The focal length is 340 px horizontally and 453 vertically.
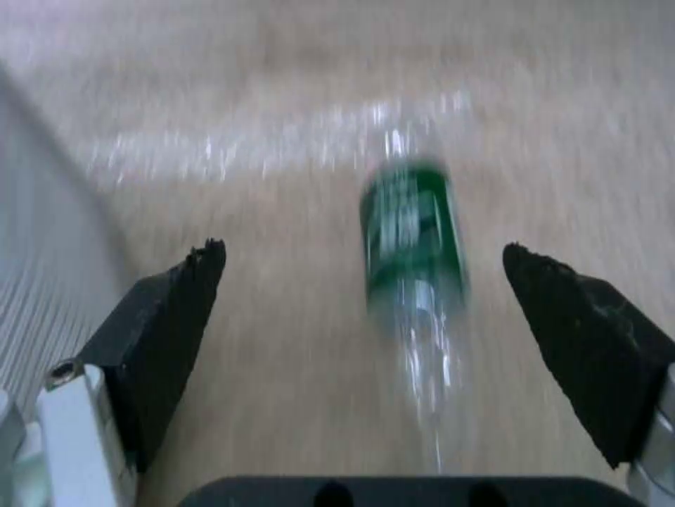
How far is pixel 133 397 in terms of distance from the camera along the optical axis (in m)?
0.07

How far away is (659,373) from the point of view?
0.230 feet

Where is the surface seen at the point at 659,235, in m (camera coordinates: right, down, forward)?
(0.217, -0.011, 0.230)

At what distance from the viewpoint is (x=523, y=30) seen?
32.6 cm

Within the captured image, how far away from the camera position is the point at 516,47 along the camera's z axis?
0.32 m

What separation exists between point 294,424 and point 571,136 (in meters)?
0.27

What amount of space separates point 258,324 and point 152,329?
0.15m

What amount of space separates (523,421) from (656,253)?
13.2cm

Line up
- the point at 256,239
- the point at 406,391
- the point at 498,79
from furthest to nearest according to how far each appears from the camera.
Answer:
1. the point at 498,79
2. the point at 256,239
3. the point at 406,391

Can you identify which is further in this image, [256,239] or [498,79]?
[498,79]

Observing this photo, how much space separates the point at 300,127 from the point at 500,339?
0.668 ft

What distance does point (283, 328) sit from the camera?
229 millimetres

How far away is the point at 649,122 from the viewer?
0.27 meters

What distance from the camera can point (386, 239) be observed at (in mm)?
180

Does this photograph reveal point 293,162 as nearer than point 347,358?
No

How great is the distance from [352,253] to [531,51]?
9.04 inches

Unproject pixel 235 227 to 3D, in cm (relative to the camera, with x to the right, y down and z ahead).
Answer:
(-8.0, -1.7, 26.5)

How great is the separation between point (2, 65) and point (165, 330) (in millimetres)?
473

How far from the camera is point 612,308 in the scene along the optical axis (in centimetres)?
8.4

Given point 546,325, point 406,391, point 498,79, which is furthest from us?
point 498,79

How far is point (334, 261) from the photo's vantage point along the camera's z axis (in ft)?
0.80

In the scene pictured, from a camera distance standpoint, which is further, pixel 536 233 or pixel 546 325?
pixel 536 233

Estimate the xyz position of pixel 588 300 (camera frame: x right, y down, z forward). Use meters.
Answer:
(0.064, 0.008, 0.087)
